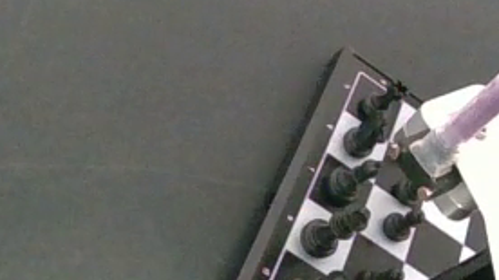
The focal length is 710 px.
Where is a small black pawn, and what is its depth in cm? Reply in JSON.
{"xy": [322, 235], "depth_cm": 34.8}
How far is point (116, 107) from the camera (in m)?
0.36
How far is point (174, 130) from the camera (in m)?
0.37
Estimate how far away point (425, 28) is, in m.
0.49
